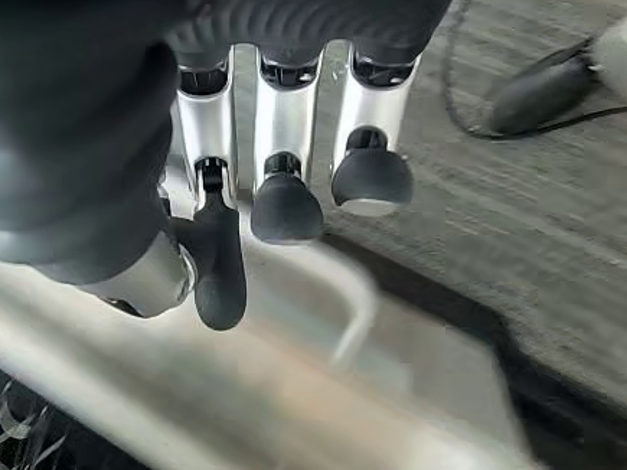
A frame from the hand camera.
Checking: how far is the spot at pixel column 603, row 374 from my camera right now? 68.6 cm, roughly.
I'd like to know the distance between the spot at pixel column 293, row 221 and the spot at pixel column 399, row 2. Estimated: 7.3 cm.
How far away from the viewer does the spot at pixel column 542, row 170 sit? Roughly 63.5 cm from the viewpoint.
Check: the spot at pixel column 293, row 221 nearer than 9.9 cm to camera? No.
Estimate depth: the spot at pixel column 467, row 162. I'd say 64.9 cm.
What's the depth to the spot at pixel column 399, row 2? 7.9 cm or so.
